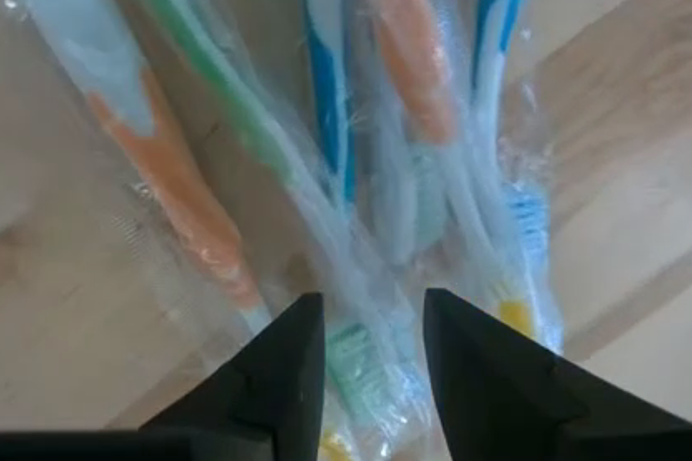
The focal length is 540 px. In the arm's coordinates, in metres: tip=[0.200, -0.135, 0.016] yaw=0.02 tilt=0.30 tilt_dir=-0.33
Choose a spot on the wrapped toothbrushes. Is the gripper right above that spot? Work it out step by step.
Wrapped toothbrushes: at (343, 147)
Going straight down, the gripper lands at: (347, 247)
Error right in the image ≈ -0.002 m
Error up in the image ≈ 0.026 m
Image right, in the arm's axes = (cos(yaw), sin(yaw)) = (cos(0.02), sin(0.02)) = (1.000, 0.020)
Image up, in the arm's axes = (-sin(yaw), cos(yaw)) = (-0.020, 1.000)
Move = error right × image right + error up × image up = -0.002 × (1.000, 0.020) + 0.026 × (-0.020, 1.000) = (-0.003, 0.026) m
Target = tip + move = (0.200, -0.135) + (-0.003, 0.026) = (0.197, -0.109) m
Distance to move = √((-0.003)² + 0.026²) = 0.026 m
Lined up (within 0.02 m)? 0.026 ≥ 0.02, so no
